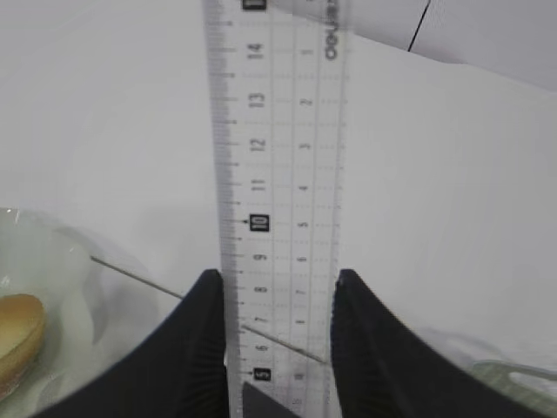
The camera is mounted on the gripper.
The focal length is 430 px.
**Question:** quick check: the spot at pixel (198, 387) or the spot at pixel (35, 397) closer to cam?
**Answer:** It looks like the spot at pixel (198, 387) is nearer.

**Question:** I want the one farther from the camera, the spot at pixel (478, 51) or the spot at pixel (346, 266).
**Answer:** Farther: the spot at pixel (478, 51)

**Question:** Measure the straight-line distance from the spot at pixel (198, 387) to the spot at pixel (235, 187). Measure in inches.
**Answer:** Roughly 1.7 in in a straight line.

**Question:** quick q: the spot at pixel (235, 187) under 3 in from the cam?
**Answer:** No

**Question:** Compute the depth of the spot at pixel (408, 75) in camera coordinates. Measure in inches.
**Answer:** It's roughly 27.6 in from the lens.

